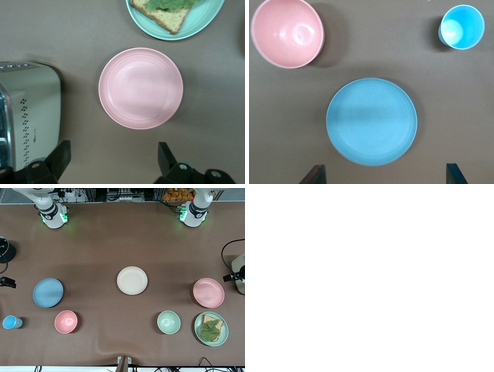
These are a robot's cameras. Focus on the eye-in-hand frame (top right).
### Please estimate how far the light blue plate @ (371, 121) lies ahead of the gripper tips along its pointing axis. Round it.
31 cm from the fingertips.

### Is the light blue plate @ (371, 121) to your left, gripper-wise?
Yes.

